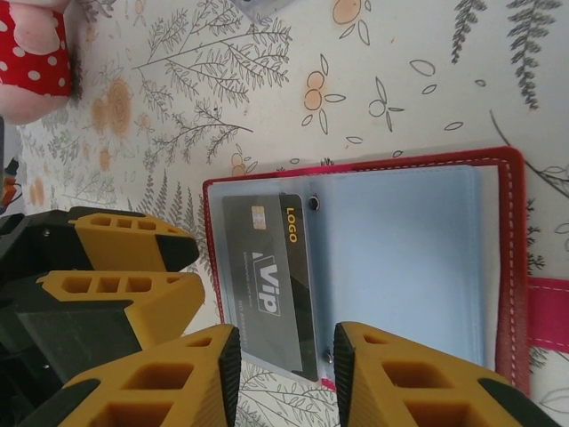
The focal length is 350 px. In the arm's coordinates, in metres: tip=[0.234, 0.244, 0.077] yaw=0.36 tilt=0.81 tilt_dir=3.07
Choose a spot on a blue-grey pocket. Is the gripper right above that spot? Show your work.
Blue-grey pocket: at (404, 258)
Where the gripper would land: (390, 285)
Gap right in the picture ≈ 0.005 m
Gap up in the picture ≈ 0.011 m
Picture right, in the arm's axes = (cos(yaw), sin(yaw)) = (cos(0.36), sin(0.36)) = (0.936, 0.352)
Picture up, in the arm's axes = (-sin(yaw), cos(yaw)) = (-0.352, 0.936)
Move = gap right · picture right + gap up · picture up = 0.005 · (0.936, 0.352) + 0.011 · (-0.352, 0.936) = (0.001, 0.012) m
Goal = tip + move = (0.234, 0.244) + (0.001, 0.012) = (0.235, 0.256) m
Distance to move = √(0.001² + 0.012²) = 0.012 m
Lined up (within 0.02 m)? 0.012 < 0.02, so yes
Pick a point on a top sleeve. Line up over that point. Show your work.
Top sleeve: at (267, 276)
Where the gripper would land: (390, 285)
Gap right in the picture ≈ -0.059 m
Gap up in the picture ≈ -0.008 m (as if seen from straight overhead; perspective puts the point's pixel above the landing spot)
Picture right, in the arm's axes = (cos(yaw), sin(yaw)) = (cos(0.36), sin(0.36)) = (0.936, 0.352)
Picture up, in the arm's axes = (-sin(yaw), cos(yaw)) = (-0.352, 0.936)
Move = gap right · picture right + gap up · picture up = -0.059 · (0.936, 0.352) + (-0.008) · (-0.352, 0.936) = (-0.052, -0.028) m
Goal = tip + move = (0.234, 0.244) + (-0.052, -0.028) = (0.182, 0.216) m
Distance to move = √((-0.052)² + (-0.028)²) = 0.059 m
Lined up before the move (within 0.02 m)? 0.059 ≥ 0.02, so no
